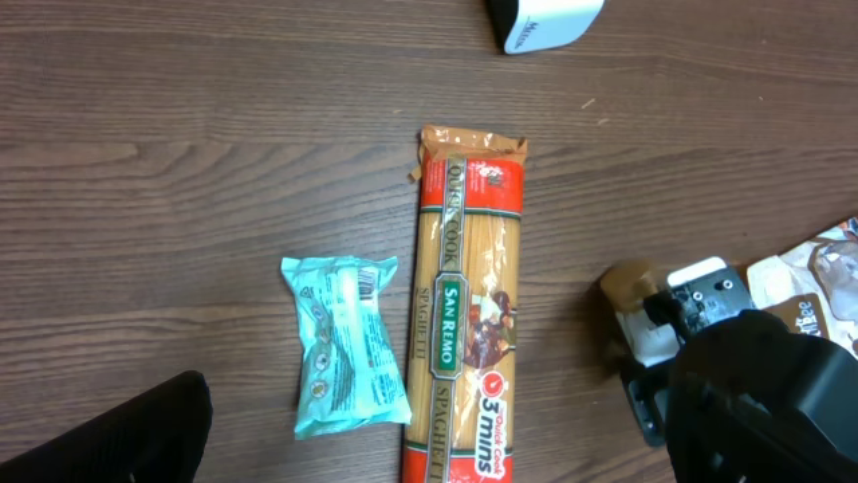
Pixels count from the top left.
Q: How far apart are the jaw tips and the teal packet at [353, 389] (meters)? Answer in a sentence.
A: The teal packet at [353, 389] is located 0.228 meters from the end effector's fingertips.
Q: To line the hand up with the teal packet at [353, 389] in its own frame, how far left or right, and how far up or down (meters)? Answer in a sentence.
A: To center the teal packet at [353, 389] on the tool axis, the gripper moves 0.054 meters to the left and 0.155 meters down.
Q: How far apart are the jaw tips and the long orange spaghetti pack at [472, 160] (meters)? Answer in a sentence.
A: The long orange spaghetti pack at [472, 160] is located 0.281 meters from the end effector's fingertips.
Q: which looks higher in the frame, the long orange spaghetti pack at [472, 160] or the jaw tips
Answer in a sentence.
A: In the frame, the long orange spaghetti pack at [472, 160] appears higher than the jaw tips.
